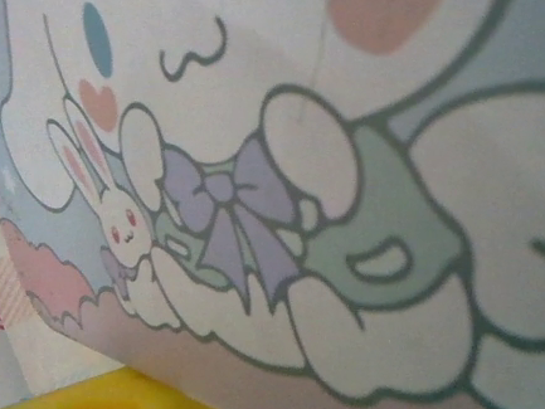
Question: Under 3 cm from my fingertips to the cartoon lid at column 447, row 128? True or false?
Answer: False

